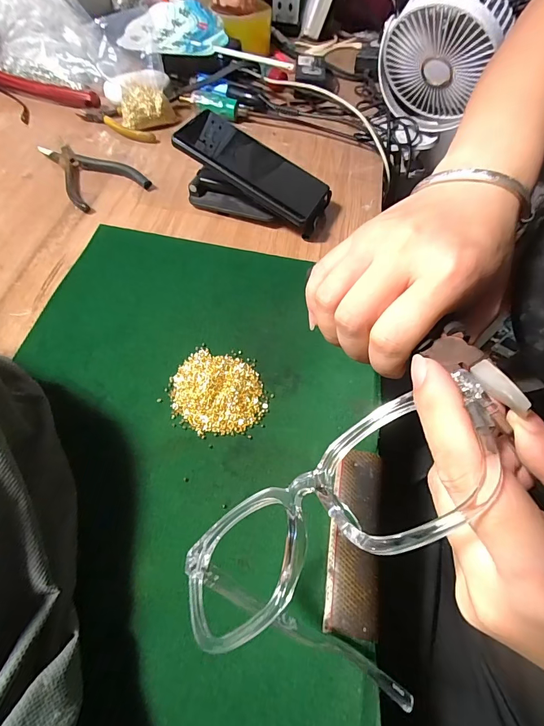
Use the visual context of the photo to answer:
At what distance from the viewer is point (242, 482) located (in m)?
0.276

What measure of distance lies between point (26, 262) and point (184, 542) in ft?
1.050

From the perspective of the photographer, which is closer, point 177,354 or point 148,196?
point 177,354

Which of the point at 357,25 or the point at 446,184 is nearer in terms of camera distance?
the point at 446,184

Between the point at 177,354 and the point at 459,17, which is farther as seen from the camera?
the point at 459,17

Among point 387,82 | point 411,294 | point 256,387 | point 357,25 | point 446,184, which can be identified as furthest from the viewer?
point 357,25

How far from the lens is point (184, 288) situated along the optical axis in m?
0.365

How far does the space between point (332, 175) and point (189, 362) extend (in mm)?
320

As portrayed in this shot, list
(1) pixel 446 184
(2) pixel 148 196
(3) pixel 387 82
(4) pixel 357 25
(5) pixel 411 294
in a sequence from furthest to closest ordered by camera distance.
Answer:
(4) pixel 357 25 > (3) pixel 387 82 > (2) pixel 148 196 > (1) pixel 446 184 > (5) pixel 411 294

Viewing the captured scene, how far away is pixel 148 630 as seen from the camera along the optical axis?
0.226m

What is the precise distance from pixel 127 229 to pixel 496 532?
0.418 meters

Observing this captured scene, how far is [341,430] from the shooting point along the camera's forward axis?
301 mm

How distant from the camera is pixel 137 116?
48.3 centimetres

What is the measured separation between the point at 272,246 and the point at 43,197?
0.891 feet

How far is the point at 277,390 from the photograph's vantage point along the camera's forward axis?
315mm

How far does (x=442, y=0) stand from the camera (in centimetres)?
38.2

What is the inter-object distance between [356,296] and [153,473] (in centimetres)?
20.3

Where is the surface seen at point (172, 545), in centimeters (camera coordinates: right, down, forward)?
(-6.9, 12.6, 25.4)

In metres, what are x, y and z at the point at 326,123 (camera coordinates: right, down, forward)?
(0.076, -0.335, 0.516)

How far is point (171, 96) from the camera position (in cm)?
52.1

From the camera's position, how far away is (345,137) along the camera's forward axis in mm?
509

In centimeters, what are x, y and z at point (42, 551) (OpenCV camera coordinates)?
(-12.1, 9.9, 19.4)

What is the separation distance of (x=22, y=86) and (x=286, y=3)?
47.2cm
